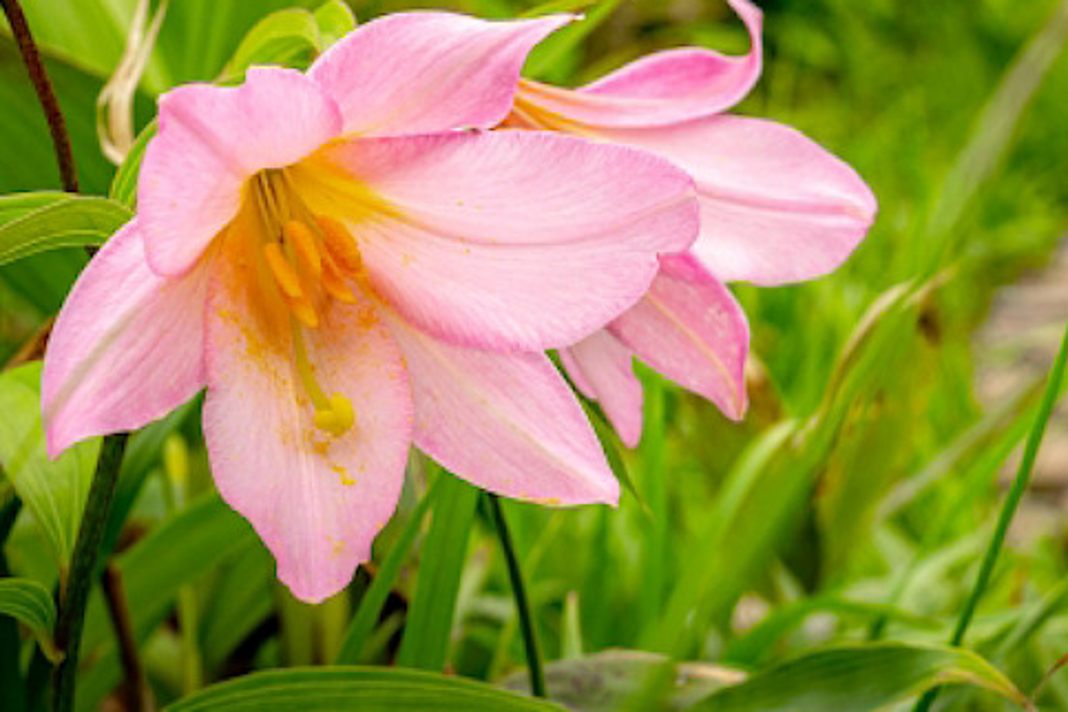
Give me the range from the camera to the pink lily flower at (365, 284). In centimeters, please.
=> 25.5 centimetres.
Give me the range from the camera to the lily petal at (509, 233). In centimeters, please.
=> 24.5 centimetres.
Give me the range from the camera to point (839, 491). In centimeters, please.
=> 42.4 centimetres.
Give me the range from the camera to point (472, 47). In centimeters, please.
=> 23.5 centimetres.
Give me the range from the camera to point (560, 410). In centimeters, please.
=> 24.9 centimetres.
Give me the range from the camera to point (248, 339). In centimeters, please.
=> 24.7 centimetres.
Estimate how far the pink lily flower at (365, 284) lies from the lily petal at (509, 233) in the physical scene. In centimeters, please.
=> 2.1 centimetres.
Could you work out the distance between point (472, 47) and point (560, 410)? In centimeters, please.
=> 4.4 centimetres.
